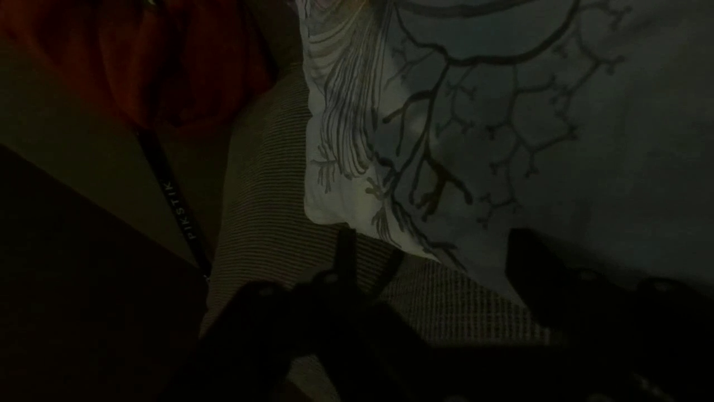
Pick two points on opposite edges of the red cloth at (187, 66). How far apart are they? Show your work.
Physical size ≈ 35.1 cm
Edge pixels: (49, 66), (267, 66)
Size in pixels = 267 − 49 = 218 px
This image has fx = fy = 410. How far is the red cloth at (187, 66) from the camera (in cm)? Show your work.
Distance = focal length × physical size / size in pixels = 410 × 35.1 / 218 = 66.0 cm
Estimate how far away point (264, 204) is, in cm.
59.1
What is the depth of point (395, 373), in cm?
7.8
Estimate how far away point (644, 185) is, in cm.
12.5
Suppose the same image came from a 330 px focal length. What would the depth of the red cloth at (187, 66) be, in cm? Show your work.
Distance = focal length × physical size / size in pixels = 330 × 35.1 / 218 = 53.1 cm
